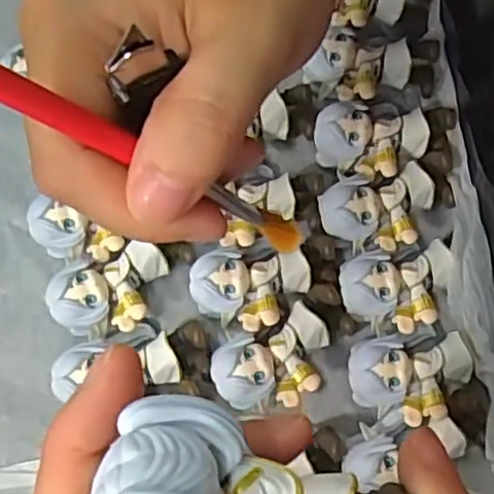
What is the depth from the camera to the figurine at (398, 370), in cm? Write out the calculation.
Edges: (350, 386), (466, 345)
Real size parallel to the image plane ≈ 5.1 cm
Size in pixels = √((466 - 350)² + (386 - 345)²) = 123 px
Focal length ≈ 690 px
Depth = focal length · real size / size in pixels = 690 · 5.1 / 123 = 28.6 cm
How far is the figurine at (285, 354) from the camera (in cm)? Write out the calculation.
Edges: (222, 398), (350, 318)
Real size parallel to the image plane ≈ 6.3 cm
Size in pixels = √((350 - 222)² + (398 - 318)²) = 151 px
Depth = focal length · real size / size in pixels = 690 · 6.3 / 151 = 28.8 cm
